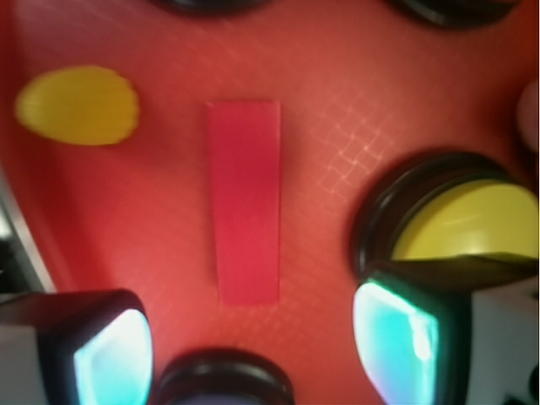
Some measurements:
In this picture, how far from the camera is the block located at x=245, y=203 in cm?
11.2 cm.
does the spot at pixel x=465, y=232 sit further than 4 cm away from the lens
Yes.
Quick one: depth of the spot at pixel x=524, y=126 in cm?
10.8 cm.
The spot at pixel x=337, y=127 is how far from the camera in cm?
12.0 cm.
Find the depth of the spot at pixel x=93, y=246. Give it in cm.
13.5 cm.
Between the block located at x=245, y=203 and the spot at pixel x=465, y=232, what's the distance in cm?
8.5 cm.
Find out if the spot at pixel x=337, y=244 is farther than 7 cm from the camera
Yes.
distance from the spot at pixel x=316, y=115 to the spot at pixel x=93, y=246 in cm?
12.3 cm.
